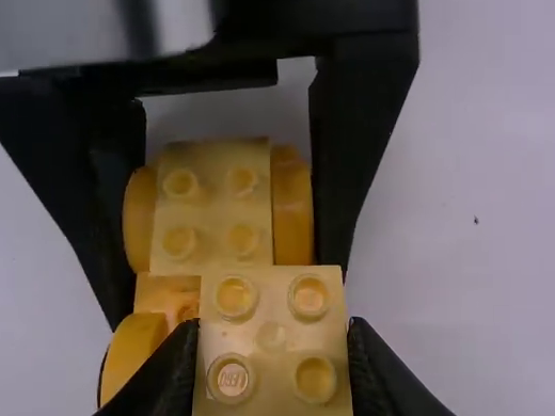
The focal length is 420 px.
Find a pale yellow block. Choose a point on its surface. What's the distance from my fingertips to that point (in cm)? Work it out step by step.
Where the fingertips would meet: pixel (275, 343), depth ~ 9.5 cm
Pale yellow block: pixel (272, 377), depth ~ 8.6 cm
Ahead = object depth - fingertip depth = 8.6 - 9.5 = -0.9 cm
Right of the fingertips ~ -0.1 cm
Down from the fingertips ~ 0.4 cm
Straight-line distance = sqrt(ahead**2 + right**2 + down**2) = sqrt((-0.9)**2 + (-0.1)**2 + 0.4**2) = 1.0 cm
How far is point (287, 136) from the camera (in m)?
0.170
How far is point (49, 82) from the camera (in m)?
0.093
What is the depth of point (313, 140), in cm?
12.2
